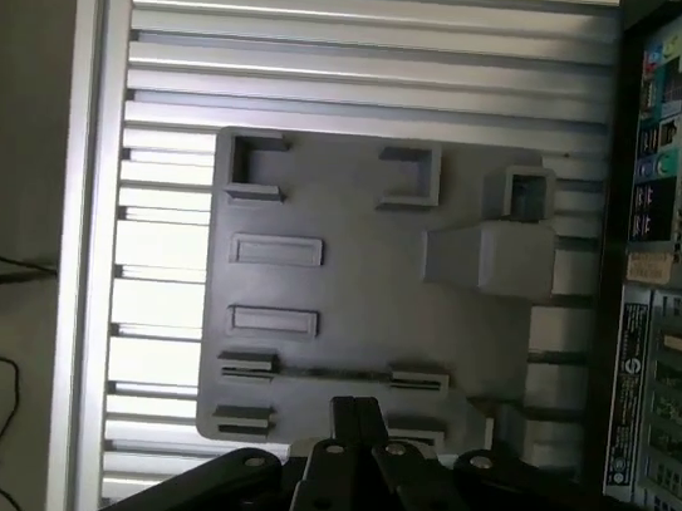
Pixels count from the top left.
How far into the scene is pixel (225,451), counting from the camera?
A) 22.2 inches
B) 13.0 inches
B)

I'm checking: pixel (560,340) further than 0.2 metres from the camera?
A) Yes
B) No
A)

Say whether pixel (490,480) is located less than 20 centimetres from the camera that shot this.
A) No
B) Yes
B)

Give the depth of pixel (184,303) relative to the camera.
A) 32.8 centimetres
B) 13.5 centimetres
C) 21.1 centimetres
A)

